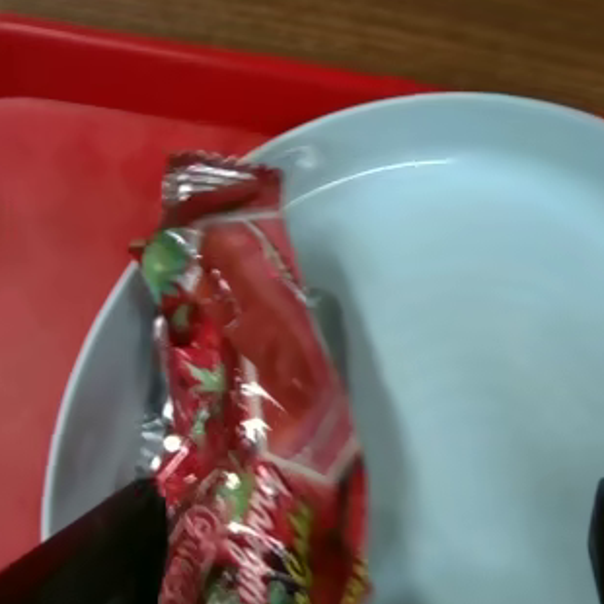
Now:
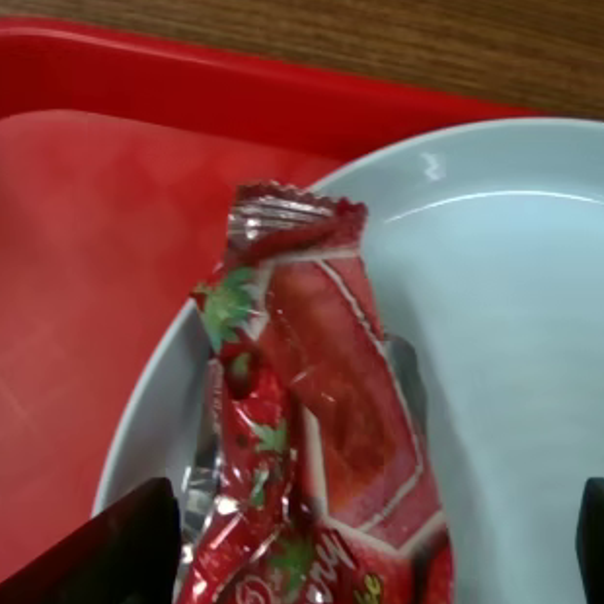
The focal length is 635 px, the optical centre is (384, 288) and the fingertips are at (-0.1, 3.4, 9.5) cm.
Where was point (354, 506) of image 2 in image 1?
[286, 440]
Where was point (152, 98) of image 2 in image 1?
[100, 84]
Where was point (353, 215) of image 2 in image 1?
[272, 178]
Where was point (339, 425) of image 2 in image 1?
[270, 367]
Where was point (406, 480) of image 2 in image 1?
[327, 413]
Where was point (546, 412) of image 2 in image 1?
[463, 355]
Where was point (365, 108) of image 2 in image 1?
[295, 88]
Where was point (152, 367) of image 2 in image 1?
[101, 322]
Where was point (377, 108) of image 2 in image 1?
[306, 88]
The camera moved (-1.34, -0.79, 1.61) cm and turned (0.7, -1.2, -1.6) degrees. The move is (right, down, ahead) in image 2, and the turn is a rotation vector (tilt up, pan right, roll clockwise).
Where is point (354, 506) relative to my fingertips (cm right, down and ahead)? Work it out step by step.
Match in image 1: (286, 440)
Lens distortion: small
With the camera's turn undone = (286, 440) rotated by (-0.7, 1.2, 1.6) degrees = (295, 445)
Shift in y = 445 - 506 = -61 px
Pixels from centre = 445 - 288 = 157 px
Depth = (focal length · move down - pixels from centre · move ahead) / shift = (635 · (-0.79) - 157 · 1.61) / (-61) = (-501.65 - 252.77) / (-61) = -754.42 / (-61) = 12.4 cm
Right of the camera = (x - centre x) · depth / focal length = (354 - 384) · 12.4 / 635 = -0.6 cm
Down from the camera = (y - centre y) · depth / focal length = (506 - 288) · 12.4 / 635 = 4.3 cm
Offset = (right, down, depth) - fingertips = (-0.6, 4.3, 12.4) - (-0.1, 3.4, 9.5) = (-0.5, 0.9, 2.9) cm
Would the fingertips close on that exact spot? no
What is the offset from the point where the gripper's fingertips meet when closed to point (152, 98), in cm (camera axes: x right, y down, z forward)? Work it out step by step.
Match in image 1: (100, 84)
Lens distortion: small
With the camera's turn undone = (100, 84) rotated by (-0.7, 1.2, 1.6) degrees = (122, 87)
Shift in x = 122 - 152 = -30 px
Pixels from centre = 122 - 384 = -262 px
Depth = (focal length · move right - pixels from centre · move ahead) / shift = (635 · (-1.34) - (-262) · 1.61) / (-30) = (-850.9 - (-421.82)) / (-30) = -429.08 / (-30) = 14.3 cm
Right of the camera = (x - centre x) · depth / focal length = (152 - 384) · 14.3 / 635 = -5.2 cm
Down from the camera = (y - centre y) · depth / focal length = (98 - 288) · 14.3 / 635 = -4.3 cm
Offset = (right, down, depth) - fingertips = (-5.2, -4.3, 14.3) - (-0.1, 3.4, 9.5) = (-5.1, -7.7, 4.8) cm
Would the fingertips close on that exact spot? no
